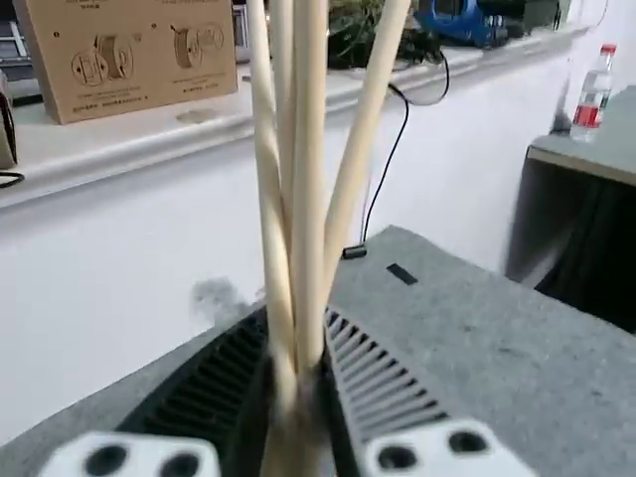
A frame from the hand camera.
Along the viewing direction, how far away is point (351,59)?
A. 23 inches
B. 37 inches
C. 60 inches
D. 15 inches
-> A. 23 inches
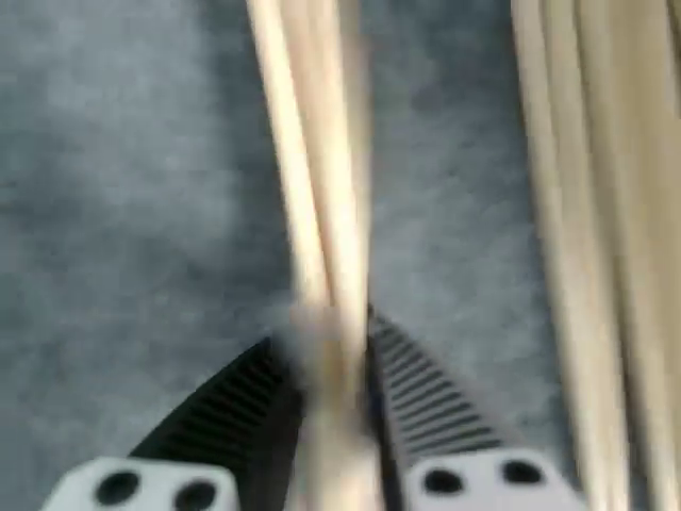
Along the viewing direction, how far away is point (185,335)?
A. 7 inches
B. 5 inches
-> B. 5 inches
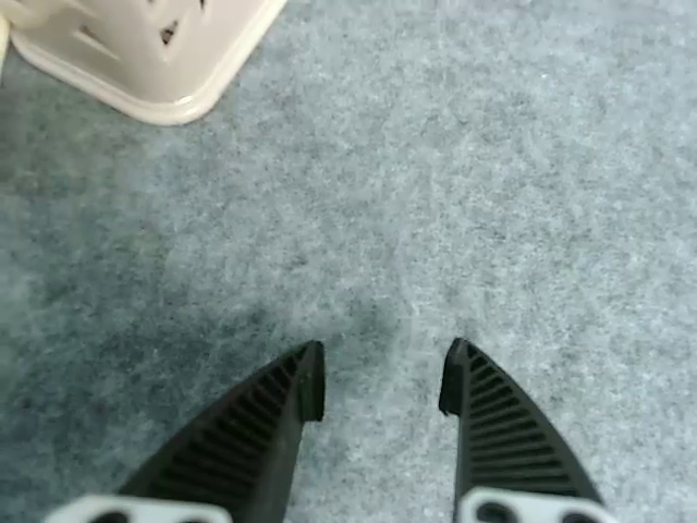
Along the viewing direction, how far away is point (670,363)?
A. 16 inches
B. 6 inches
C. 10 inches
D. 4 inches
-> B. 6 inches
